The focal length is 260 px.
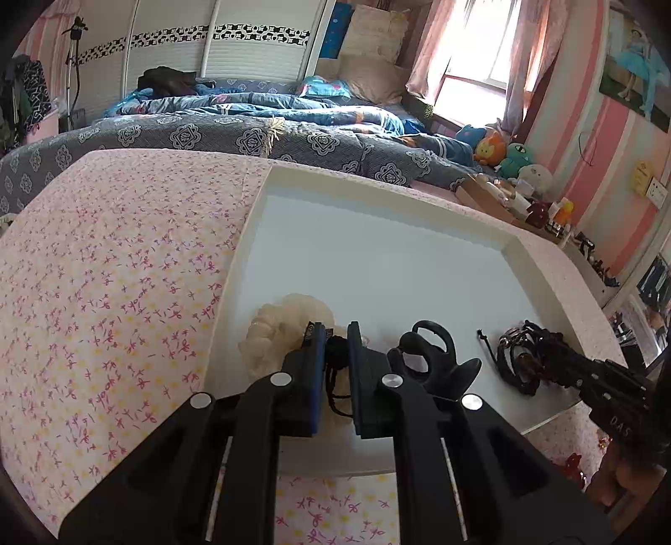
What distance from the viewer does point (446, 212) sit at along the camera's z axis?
0.28 m

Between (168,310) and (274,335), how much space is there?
0.07 m

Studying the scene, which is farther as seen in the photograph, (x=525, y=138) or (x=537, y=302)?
(x=525, y=138)

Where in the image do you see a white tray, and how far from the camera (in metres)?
[516,247], 0.290 metres

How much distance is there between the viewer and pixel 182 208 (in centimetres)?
20.6

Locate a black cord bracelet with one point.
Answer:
(334,359)

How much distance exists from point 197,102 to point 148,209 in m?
1.33

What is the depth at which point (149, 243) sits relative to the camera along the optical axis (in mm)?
167

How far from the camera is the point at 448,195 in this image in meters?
0.68

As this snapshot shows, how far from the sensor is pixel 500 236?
0.30m

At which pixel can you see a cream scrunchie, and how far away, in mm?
[276, 330], 126 mm

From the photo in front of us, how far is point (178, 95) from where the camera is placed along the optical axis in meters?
1.33

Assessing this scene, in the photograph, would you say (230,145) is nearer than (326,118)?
Yes

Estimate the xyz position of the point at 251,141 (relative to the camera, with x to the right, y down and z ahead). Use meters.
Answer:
(-0.197, -0.299, 0.544)

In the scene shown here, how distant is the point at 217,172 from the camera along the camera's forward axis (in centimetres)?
26.8

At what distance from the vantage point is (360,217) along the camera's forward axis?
266 mm

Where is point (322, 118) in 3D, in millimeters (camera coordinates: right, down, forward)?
(-54, -690, 1063)

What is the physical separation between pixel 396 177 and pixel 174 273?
615 millimetres

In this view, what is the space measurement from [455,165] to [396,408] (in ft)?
2.84

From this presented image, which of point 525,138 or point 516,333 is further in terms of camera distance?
point 525,138
